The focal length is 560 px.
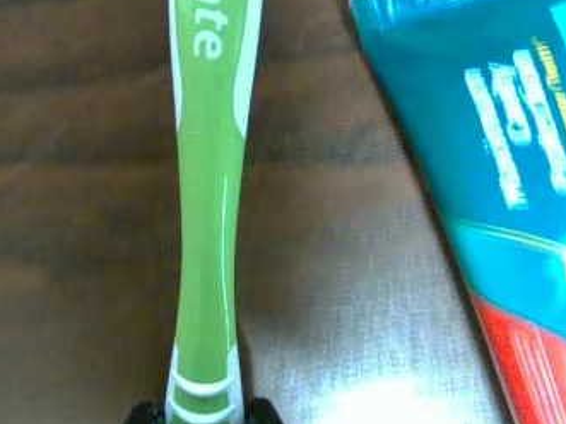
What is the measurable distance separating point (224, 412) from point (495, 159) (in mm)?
53

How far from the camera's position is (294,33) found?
0.294ft

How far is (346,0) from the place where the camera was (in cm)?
9.0

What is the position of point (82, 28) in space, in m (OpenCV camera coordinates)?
(-0.032, -0.029, 0.085)

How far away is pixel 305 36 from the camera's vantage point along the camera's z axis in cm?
9.0

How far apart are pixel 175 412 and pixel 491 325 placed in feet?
0.164

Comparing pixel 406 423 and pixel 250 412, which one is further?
pixel 406 423

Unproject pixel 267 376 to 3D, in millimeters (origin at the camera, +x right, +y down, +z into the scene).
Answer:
(-3, 29, 99)

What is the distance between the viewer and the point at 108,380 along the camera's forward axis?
3.75 inches

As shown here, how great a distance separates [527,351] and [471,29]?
0.156 ft

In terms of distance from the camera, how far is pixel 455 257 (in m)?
0.091

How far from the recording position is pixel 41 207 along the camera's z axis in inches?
3.49

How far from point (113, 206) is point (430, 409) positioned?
2.64 inches

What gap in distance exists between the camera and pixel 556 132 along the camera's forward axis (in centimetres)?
8.5

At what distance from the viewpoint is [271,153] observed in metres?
0.092

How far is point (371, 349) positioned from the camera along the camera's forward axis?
0.329 ft

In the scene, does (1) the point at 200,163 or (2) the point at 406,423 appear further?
(2) the point at 406,423

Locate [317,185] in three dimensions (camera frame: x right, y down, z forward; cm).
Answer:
(0.5, -0.4, 9.4)
